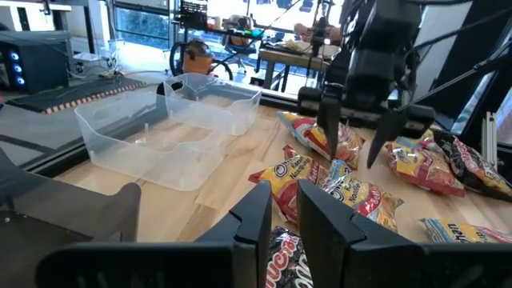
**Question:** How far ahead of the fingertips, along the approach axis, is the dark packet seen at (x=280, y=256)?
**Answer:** about 7.6 centimeters

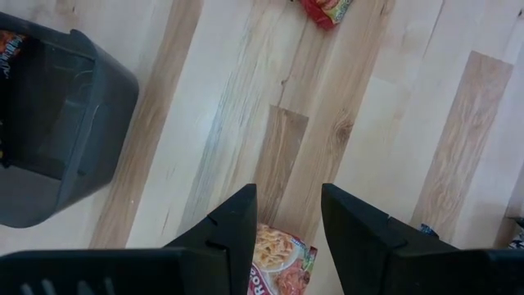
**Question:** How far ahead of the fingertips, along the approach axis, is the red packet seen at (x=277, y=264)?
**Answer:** about 8.1 centimeters

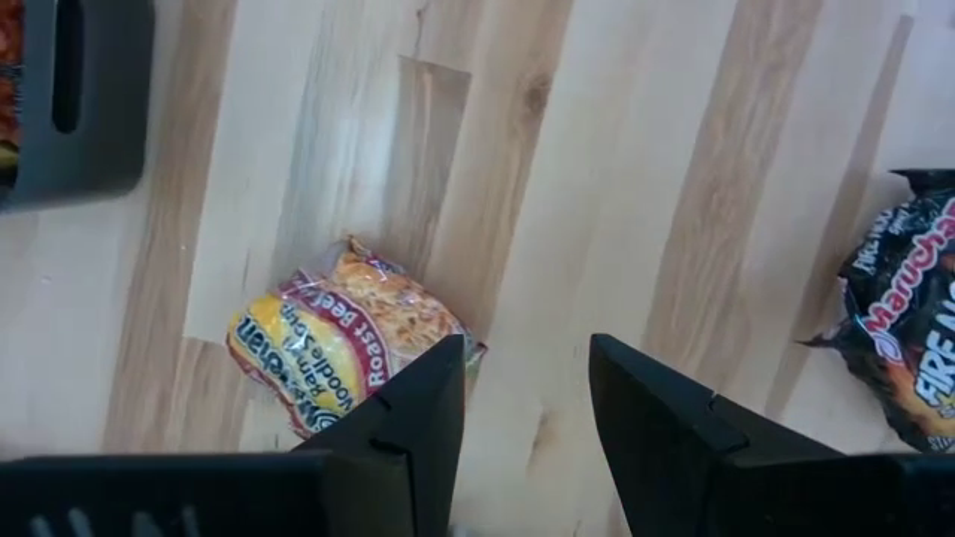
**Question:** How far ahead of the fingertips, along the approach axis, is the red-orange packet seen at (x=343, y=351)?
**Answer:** about 11.5 centimeters

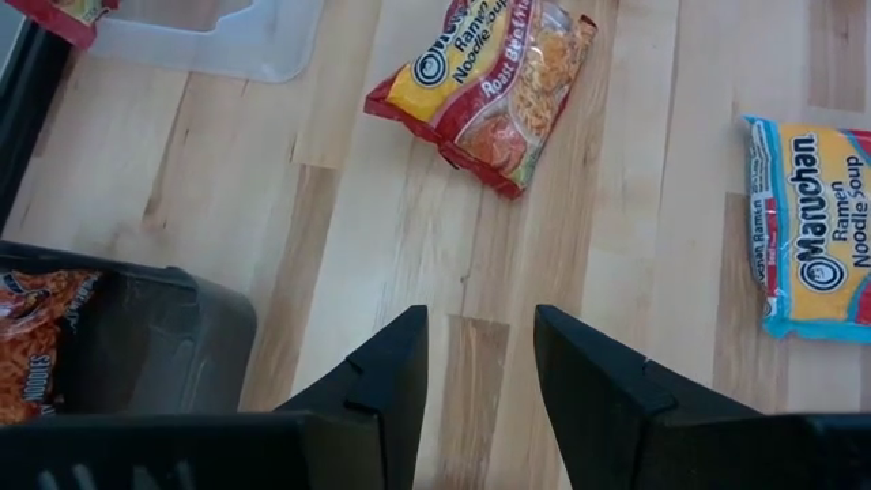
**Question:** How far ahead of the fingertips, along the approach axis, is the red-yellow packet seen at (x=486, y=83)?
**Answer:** about 19.4 centimeters

